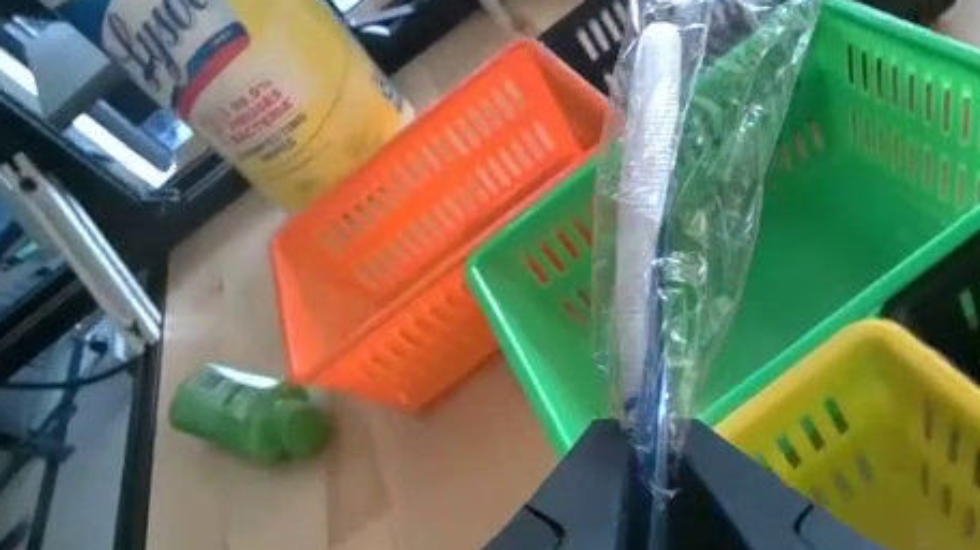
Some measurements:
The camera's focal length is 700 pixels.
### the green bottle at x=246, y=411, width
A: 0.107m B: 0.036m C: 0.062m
B

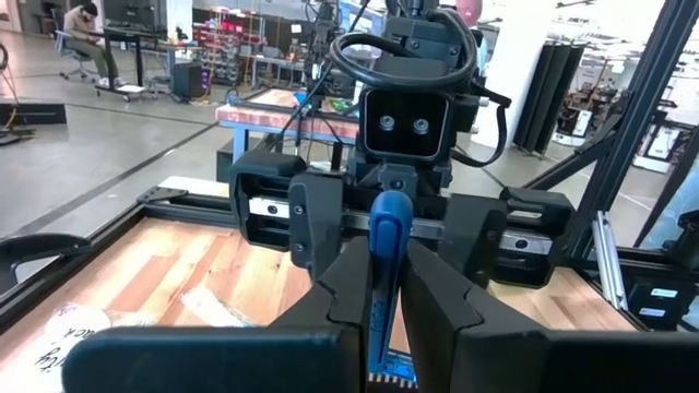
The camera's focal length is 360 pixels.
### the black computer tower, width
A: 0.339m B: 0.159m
A

